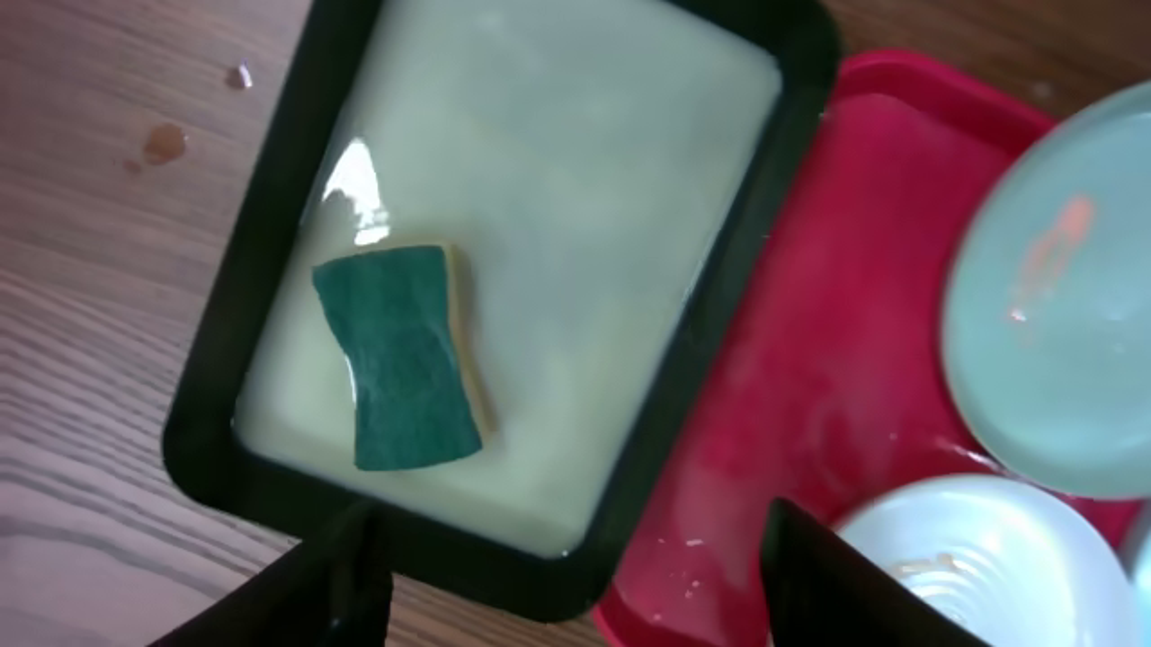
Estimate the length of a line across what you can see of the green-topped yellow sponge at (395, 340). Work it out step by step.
Physical size ≈ 8.9 cm
Endpoints: (378, 251), (421, 468)
Size in the image = √((421 - 378)² + (468 - 251)²) = 221 px
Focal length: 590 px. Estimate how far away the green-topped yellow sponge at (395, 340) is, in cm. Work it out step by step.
Depth = focal length × physical size / size in the image = 590 × 8.9 / 221 = 23.8 cm
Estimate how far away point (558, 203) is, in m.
0.257
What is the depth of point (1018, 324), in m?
0.270
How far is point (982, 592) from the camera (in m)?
0.283
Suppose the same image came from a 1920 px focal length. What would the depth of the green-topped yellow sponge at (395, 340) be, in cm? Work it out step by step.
Depth = focal length × physical size / size in the image = 1920 × 8.9 / 221 = 77.3 cm
